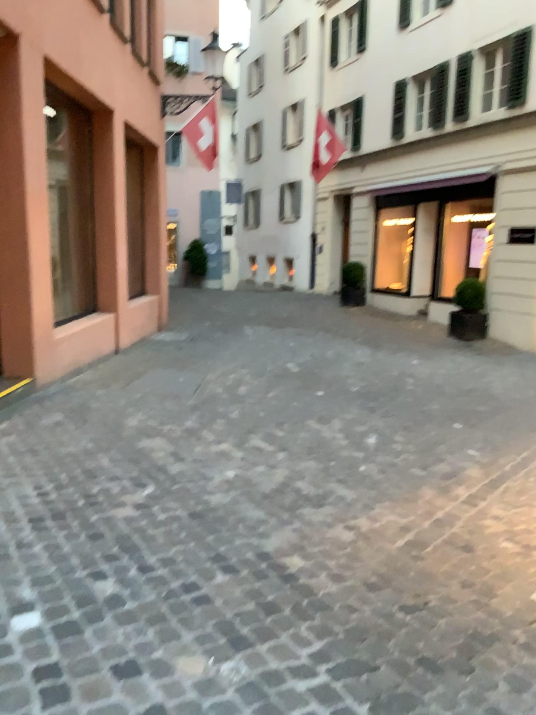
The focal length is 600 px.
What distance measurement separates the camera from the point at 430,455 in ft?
15.9

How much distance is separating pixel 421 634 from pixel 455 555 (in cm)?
87

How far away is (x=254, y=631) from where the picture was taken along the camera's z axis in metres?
2.12

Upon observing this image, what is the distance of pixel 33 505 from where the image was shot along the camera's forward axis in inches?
119

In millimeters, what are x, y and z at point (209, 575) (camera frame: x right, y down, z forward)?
(-240, 942, 2486)

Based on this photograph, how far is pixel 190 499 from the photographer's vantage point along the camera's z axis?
10.8 ft

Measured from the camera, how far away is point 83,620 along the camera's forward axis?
6.82 ft

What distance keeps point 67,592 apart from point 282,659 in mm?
857

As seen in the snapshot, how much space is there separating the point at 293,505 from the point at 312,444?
142 cm

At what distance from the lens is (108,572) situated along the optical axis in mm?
2422

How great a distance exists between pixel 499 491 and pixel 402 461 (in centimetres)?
78

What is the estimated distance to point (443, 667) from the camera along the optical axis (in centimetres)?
203

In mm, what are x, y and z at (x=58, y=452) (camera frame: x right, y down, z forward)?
(-1352, 667, 3867)

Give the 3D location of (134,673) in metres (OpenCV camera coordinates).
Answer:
(-0.41, 0.99, 1.82)

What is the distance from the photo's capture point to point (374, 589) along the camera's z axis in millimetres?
2559

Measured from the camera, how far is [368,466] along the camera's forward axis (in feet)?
14.5

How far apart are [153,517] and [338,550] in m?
0.94
